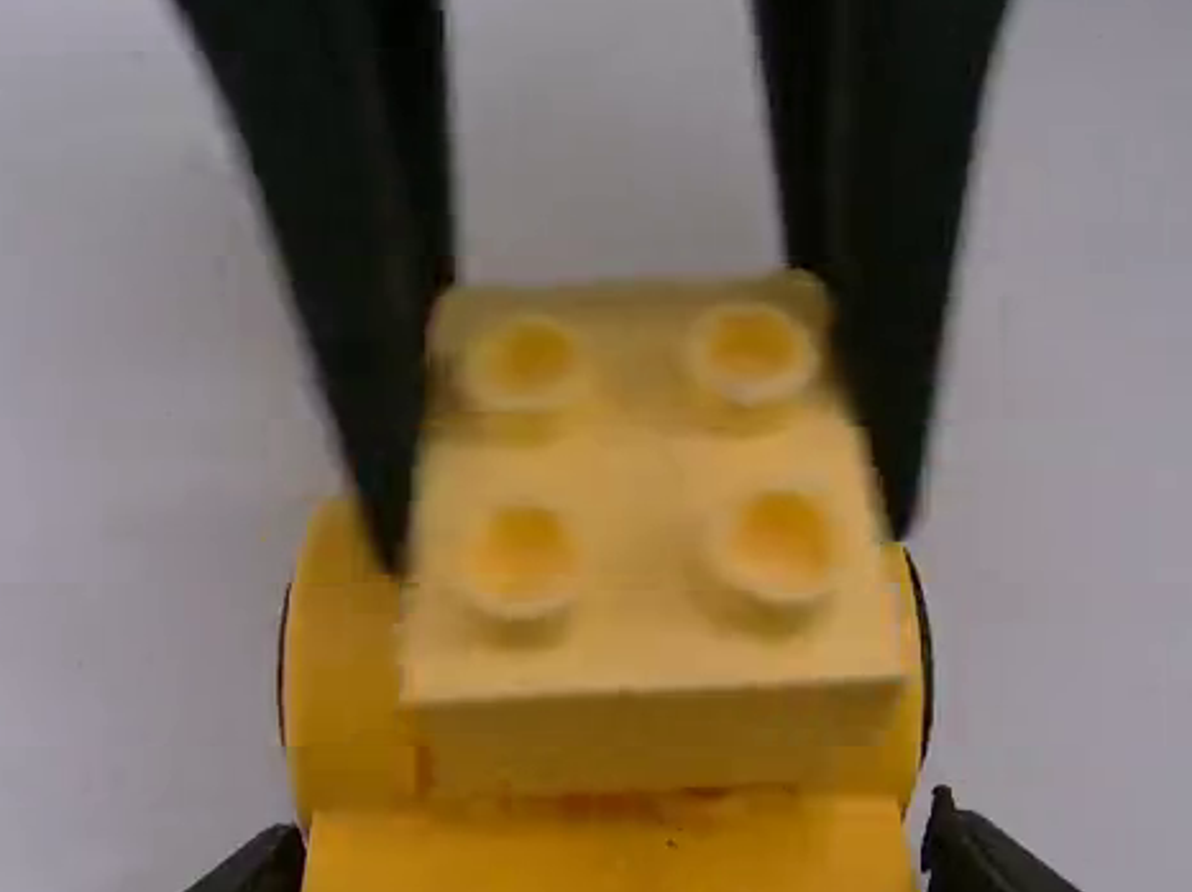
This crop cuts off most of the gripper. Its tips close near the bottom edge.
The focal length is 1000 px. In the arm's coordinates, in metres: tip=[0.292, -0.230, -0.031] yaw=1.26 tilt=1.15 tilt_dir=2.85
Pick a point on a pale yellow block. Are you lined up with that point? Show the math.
Pale yellow block: at (645, 502)
Where the gripper would land if lowered vertically: (620, 873)
Error right in the image ~ 0.004 m
Error up in the image ~ 0.011 m
Image right, in the arm's axes = (cos(yaw), sin(yaw)) = (cos(1.26), sin(1.26)) = (0.306, 0.952)
Image up, in the arm's axes = (-sin(yaw), cos(yaw)) = (-0.952, 0.306)
Move = error right * image right + error up * image up = 0.004 * (0.306, 0.952) + 0.011 * (-0.952, 0.306) = (-0.009, 0.007) m
Goal = tip + move = (0.292, -0.230) + (-0.009, 0.007) = (0.283, -0.223) m
Length of the move = sqrt((-0.009)**2 + 0.007**2) = 0.011 m
Lined up (within 0.02 m)? 0.011 < 0.02, so yes
